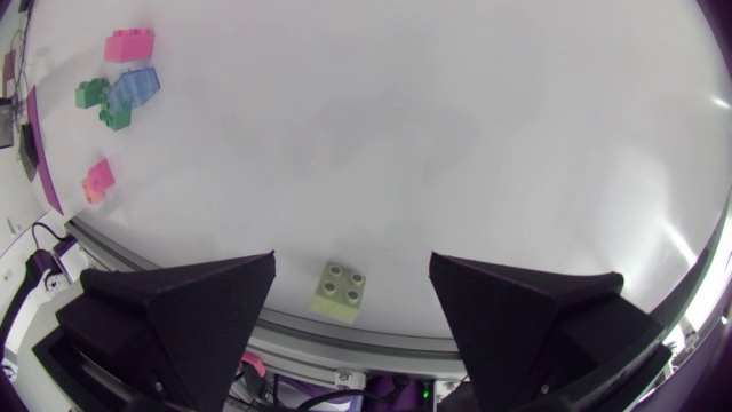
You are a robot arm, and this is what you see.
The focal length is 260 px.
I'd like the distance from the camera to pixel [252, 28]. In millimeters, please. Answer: The camera is 116mm from pixel [252, 28].
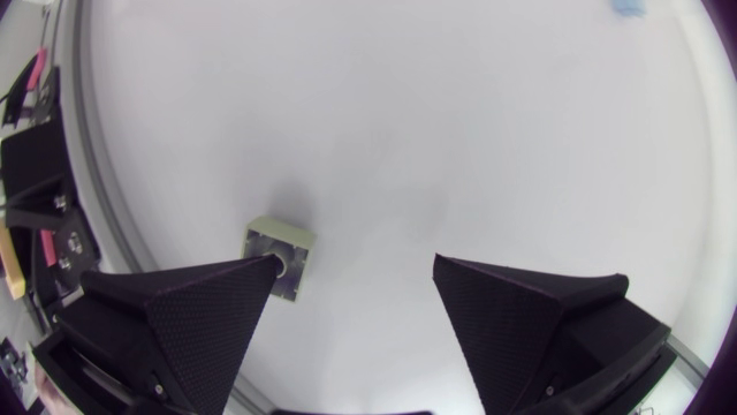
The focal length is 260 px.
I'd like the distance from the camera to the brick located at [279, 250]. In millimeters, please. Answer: The camera is 111mm from the brick located at [279, 250].
